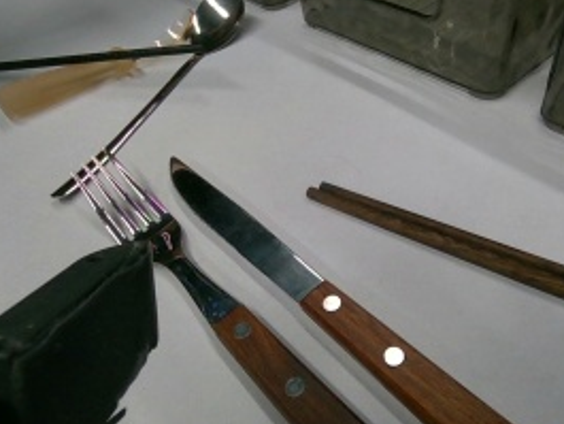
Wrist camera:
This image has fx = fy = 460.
### Compute the depth of pixel (250, 303) in camera coordinates.
16.5 cm.

### camera to pixel (30, 158) distance pls
25.9 cm.

### Depth check: is pixel (143, 131) in front of pixel (15, 246) from the camera's point of view? Reply YES or NO.
NO.

### Give the depth of pixel (47, 222) relative to the camera.
21.9 cm.

### Which lies at the greater depth: pixel (43, 192) or pixel (507, 192)?
Pixel (43, 192).

### Report the point-to-point distance between pixel (15, 246) and pixel (507, 192).
20.8 cm.

### How far does pixel (143, 131) sit from pixel (43, 192)?
5.7 cm.

